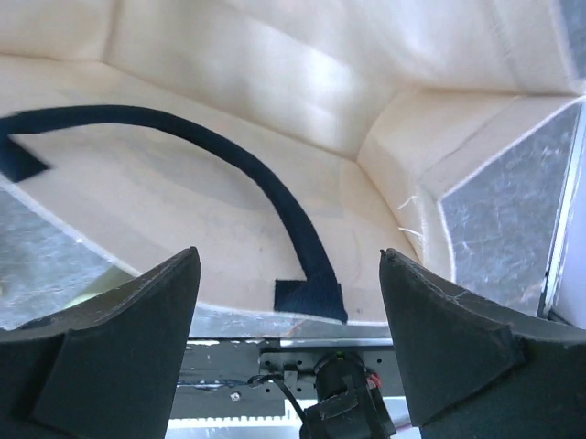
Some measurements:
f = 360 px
the spot at (582, 205) z distance from camera (cm): 41.5
the spot at (246, 246) vs the spot at (428, 421) nearer: spot at (428, 421)
distance camera to the spot at (133, 347) (cm): 8.7
the spot at (164, 263) or the spot at (433, 377) farther away: spot at (164, 263)
